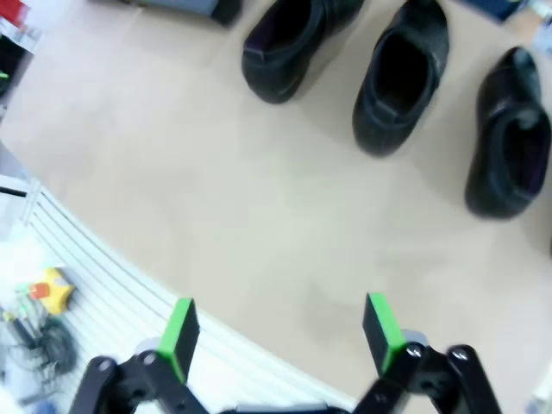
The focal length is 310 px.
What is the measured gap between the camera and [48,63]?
0.509 meters

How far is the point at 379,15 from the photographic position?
37.6 centimetres

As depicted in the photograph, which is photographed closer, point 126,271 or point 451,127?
point 451,127

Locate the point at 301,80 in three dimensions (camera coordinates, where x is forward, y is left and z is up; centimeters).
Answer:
(38.0, -3.0, 17.2)

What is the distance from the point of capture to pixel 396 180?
14.02 inches

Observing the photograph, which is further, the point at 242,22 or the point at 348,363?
the point at 242,22

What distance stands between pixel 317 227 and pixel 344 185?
0.193ft

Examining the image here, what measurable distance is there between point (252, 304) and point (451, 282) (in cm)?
24.6

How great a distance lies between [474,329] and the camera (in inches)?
12.53

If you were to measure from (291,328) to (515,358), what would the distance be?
1.020ft

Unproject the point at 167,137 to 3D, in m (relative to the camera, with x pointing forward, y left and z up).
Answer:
(0.420, 0.157, 0.109)

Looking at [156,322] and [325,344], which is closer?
[325,344]

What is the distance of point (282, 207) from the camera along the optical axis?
1.248ft

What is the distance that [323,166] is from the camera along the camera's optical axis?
0.375 metres

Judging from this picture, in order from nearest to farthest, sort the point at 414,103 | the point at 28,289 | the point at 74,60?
1. the point at 414,103
2. the point at 74,60
3. the point at 28,289

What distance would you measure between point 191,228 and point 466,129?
0.382 metres

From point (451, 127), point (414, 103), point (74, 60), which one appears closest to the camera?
point (414, 103)

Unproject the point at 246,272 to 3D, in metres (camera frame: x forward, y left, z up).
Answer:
(0.383, 0.039, -0.072)

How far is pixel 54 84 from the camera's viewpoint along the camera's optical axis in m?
0.494

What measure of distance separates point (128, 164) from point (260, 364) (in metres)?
0.393

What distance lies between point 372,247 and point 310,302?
9.8cm

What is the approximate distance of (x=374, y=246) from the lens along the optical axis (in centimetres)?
35.5

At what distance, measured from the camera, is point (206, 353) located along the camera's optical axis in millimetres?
523
